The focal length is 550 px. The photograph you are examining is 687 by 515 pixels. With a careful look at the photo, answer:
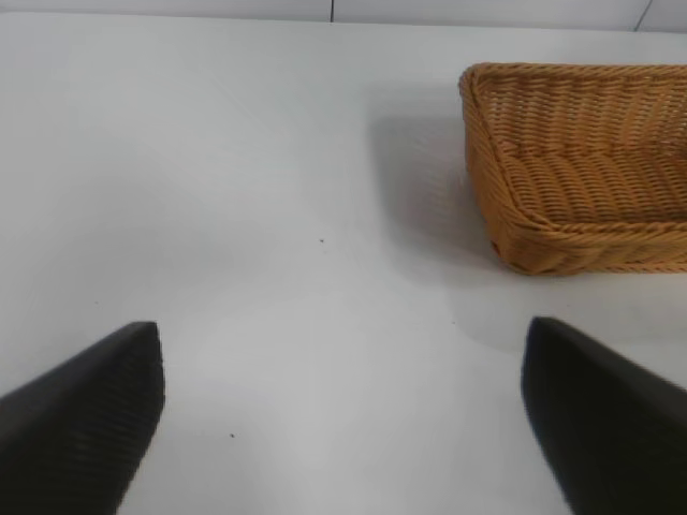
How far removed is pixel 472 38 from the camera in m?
0.679

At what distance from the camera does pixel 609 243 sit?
37.5 centimetres

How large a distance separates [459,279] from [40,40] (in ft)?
1.670

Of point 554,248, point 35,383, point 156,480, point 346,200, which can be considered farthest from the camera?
point 346,200

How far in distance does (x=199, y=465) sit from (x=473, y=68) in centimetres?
38.4

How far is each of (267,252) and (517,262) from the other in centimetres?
19.7

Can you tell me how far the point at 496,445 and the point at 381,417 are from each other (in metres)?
0.076

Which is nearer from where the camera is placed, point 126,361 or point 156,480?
point 126,361

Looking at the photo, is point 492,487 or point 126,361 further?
point 492,487

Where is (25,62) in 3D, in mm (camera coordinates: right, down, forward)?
(-332, -184, 571)

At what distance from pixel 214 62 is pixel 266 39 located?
0.074 m

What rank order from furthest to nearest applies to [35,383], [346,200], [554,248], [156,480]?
[346,200], [554,248], [156,480], [35,383]

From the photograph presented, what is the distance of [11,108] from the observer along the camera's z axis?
1.728 ft

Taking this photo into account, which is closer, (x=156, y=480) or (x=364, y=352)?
(x=156, y=480)

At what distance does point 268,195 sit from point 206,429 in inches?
8.27

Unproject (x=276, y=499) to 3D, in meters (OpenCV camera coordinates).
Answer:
(-0.044, 0.152, 0.330)

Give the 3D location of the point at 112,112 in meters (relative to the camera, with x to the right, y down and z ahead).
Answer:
(-0.229, -0.126, 0.537)

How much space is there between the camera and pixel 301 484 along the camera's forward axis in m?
0.337

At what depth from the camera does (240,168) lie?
0.505 m

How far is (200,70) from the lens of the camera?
0.590 meters

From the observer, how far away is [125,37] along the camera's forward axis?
0.615m

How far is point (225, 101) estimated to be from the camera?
0.564 metres

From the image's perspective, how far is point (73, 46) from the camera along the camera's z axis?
1.953 ft
